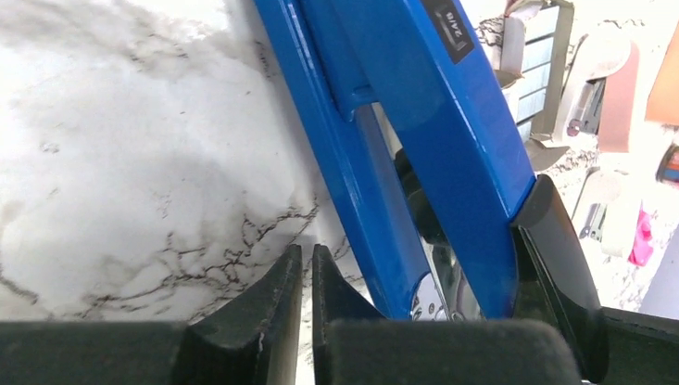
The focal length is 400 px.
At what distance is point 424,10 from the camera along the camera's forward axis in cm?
8.9

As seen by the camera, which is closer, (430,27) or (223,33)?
(430,27)

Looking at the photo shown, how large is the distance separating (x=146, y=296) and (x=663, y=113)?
0.403 m

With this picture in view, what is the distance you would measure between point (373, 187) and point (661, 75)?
1.126 ft

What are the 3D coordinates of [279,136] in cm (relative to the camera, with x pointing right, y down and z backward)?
(-2.0, -1.8, -13.1)

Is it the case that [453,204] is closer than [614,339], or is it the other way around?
[453,204]

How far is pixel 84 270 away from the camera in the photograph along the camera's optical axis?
105 millimetres

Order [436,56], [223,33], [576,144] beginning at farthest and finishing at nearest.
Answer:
[576,144], [223,33], [436,56]

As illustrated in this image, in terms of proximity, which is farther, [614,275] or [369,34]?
[614,275]

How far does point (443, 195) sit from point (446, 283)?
0.052 meters

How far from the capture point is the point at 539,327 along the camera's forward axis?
0.114 ft

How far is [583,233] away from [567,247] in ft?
0.879

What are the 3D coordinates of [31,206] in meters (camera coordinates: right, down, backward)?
(-0.074, 0.003, -0.093)

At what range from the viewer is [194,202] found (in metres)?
0.119

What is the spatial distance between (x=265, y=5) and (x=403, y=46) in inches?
1.64

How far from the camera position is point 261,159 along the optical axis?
0.424 ft

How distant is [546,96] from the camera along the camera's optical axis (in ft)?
0.719

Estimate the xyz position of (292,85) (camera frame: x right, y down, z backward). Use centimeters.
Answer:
(-1.4, -3.0, -11.5)

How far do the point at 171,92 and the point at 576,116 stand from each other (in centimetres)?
23.3

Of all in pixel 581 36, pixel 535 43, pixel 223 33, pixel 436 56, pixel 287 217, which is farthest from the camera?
pixel 581 36

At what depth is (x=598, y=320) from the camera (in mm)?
115

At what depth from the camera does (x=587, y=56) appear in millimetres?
233

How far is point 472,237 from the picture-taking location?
0.104 m
